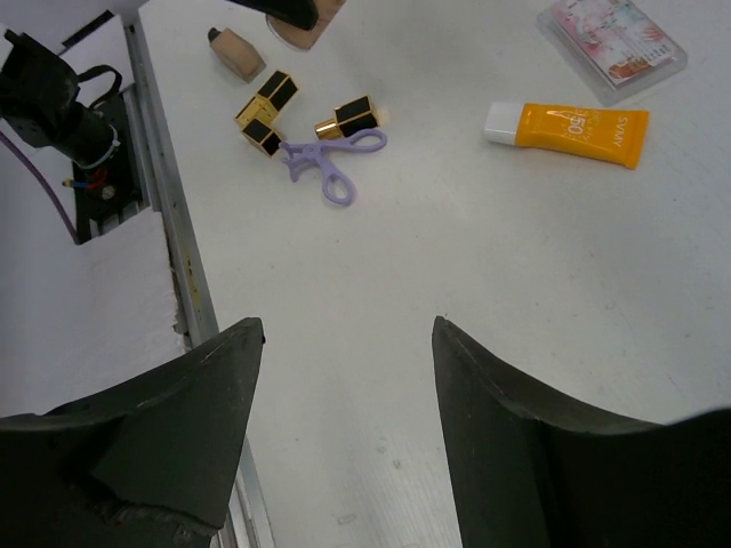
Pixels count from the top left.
Prompt: Checking: how far is pixel column 372, row 234 from my camera right now?
Response: approx. 15.3 in

Prompt: what's the gap in depth from pixel column 431, row 371 to pixel column 283, row 215
Response: approx. 4.1 in

Prompt: Is pixel column 171, row 47 more in the foreground than pixel column 199, row 226? Answer yes or no.
Response: no

Prompt: What's the distance from my viewpoint to pixel column 466, row 99?
Response: approx. 16.0 in

Prompt: How far off is pixel column 273, row 272 from whoever took this picture?
Response: approx. 16.2 in

